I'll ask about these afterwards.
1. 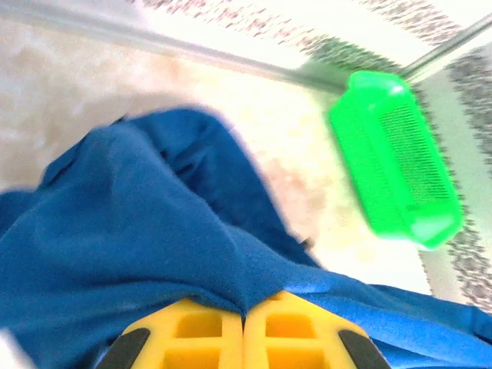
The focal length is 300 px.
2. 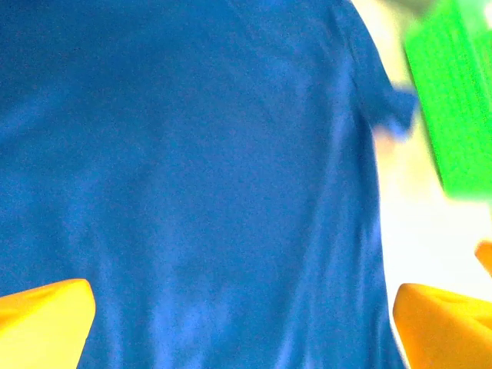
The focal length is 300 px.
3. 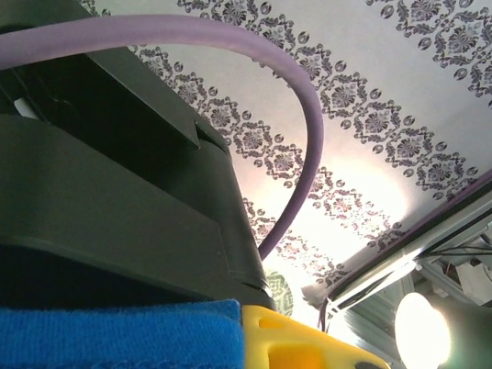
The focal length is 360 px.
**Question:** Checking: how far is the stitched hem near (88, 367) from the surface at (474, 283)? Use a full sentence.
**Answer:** The real-world distance between the stitched hem near (88, 367) and the surface at (474, 283) is approximately 119.4 centimeters.

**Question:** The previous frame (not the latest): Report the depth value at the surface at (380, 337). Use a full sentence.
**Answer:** The surface at (380, 337) has a depth from the camera of 35.5 centimeters.

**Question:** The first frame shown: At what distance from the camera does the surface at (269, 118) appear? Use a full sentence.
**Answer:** The estimated depth of the surface at (269, 118) from the camera is 56.5 centimeters.

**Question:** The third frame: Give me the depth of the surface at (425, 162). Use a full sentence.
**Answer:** The surface at (425, 162) appears at a camera distance of 51.1 centimeters.

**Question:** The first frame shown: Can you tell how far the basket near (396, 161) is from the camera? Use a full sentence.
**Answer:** The distance between the camera and the basket near (396, 161) comes out to 76.4 centimeters.

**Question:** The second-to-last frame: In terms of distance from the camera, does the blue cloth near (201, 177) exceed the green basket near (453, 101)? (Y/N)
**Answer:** N.

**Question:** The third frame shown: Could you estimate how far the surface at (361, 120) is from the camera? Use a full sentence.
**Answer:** From the lens, the surface at (361, 120) is about 49.9 centimeters away.

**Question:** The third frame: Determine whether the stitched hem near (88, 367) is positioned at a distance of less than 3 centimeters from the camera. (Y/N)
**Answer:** N.

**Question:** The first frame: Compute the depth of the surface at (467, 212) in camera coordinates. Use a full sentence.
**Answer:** The camera depth at the surface at (467, 212) is 68.0 centimeters.

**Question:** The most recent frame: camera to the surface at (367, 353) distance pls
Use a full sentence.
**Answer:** Looking through the camera, the surface at (367, 353) is about 6.6 centimeters away.

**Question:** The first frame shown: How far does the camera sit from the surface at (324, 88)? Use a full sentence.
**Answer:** The surface at (324, 88) lies at roughly 69.9 centimeters from the camera.

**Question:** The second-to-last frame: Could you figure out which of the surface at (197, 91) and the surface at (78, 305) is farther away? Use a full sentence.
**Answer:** Of the surface at (197, 91) and the surface at (78, 305), the more remote from the camera is the surface at (197, 91).

